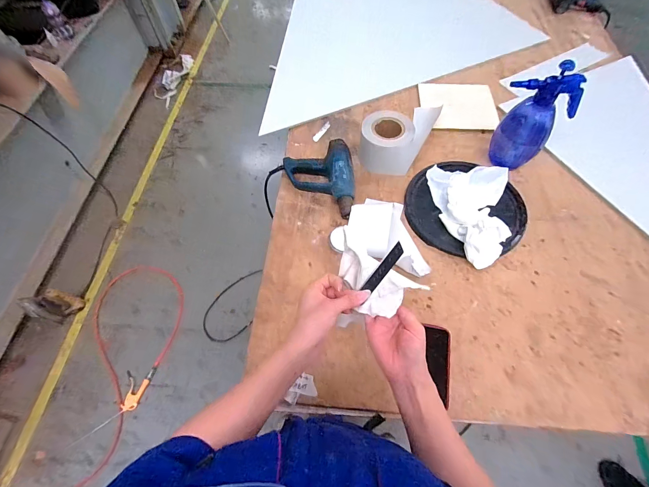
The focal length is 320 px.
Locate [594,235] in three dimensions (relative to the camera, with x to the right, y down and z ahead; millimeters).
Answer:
(702, -21, 821)

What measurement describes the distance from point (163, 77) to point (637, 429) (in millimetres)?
2958

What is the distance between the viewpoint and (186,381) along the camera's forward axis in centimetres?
139.6

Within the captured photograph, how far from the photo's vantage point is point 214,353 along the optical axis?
146.3cm

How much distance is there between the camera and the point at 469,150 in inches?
37.54

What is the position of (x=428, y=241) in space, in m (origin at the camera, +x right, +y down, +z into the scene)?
(0.273, -0.006, 0.825)

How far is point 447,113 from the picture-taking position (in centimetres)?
103.2

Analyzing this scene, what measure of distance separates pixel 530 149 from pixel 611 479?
4.100 ft

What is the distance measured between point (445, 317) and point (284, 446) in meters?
0.532

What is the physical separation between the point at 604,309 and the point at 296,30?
1.394 metres

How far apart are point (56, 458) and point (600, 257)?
6.466 feet

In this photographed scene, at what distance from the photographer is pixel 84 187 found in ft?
6.068

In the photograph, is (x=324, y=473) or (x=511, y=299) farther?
(x=511, y=299)

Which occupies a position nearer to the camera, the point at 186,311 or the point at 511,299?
the point at 511,299

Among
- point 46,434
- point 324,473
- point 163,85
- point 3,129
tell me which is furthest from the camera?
point 163,85

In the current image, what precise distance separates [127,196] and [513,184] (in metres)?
2.128

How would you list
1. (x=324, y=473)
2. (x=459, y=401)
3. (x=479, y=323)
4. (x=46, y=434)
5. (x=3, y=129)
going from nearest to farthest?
(x=324, y=473), (x=459, y=401), (x=479, y=323), (x=46, y=434), (x=3, y=129)

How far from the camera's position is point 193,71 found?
239.9cm

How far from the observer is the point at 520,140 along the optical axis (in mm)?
839

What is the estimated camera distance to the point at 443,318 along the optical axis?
0.722 metres

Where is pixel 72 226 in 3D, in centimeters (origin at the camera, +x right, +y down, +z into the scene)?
(-144.0, -9.5, 180.2)

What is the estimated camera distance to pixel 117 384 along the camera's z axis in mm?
1334

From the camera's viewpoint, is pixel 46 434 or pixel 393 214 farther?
pixel 46 434
